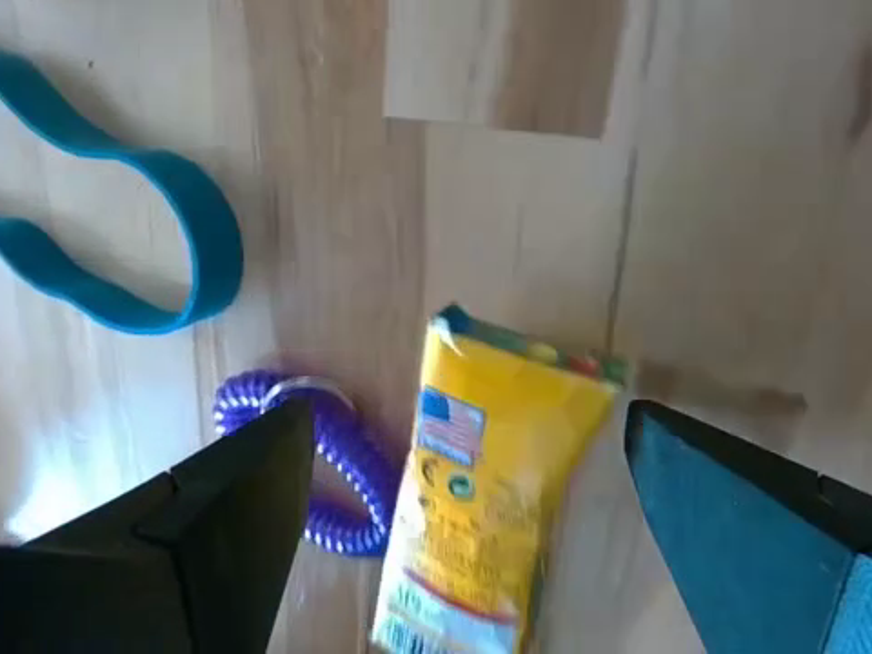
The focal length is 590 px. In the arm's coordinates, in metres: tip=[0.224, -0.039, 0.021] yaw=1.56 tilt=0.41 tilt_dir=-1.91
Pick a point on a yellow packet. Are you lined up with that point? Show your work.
Yellow packet: pixel (493, 482)
Going straight down, the gripper lands at: (468, 434)
Gap right in the picture ≈ 0.005 m
Gap up in the picture ≈ -0.009 m
Picture right, in the arm's axes = (cos(yaw), sin(yaw)) = (cos(1.56), sin(1.56)) = (0.011, 1.000)
Picture up, in the arm's axes = (-sin(yaw), cos(yaw)) = (-1.000, 0.011)
Move = gap right × picture right + gap up × picture up = 0.005 × (0.011, 1.000) + (-0.009) × (-1.000, 0.011) = (0.009, 0.005) m
New position = tip + move = (0.224, -0.039) + (0.009, 0.005) = (0.233, -0.034) m
Length of the move = √(0.009² + 0.005²) = 0.010 m
Lined up (within 0.02 m)? 0.010 < 0.02, so yes
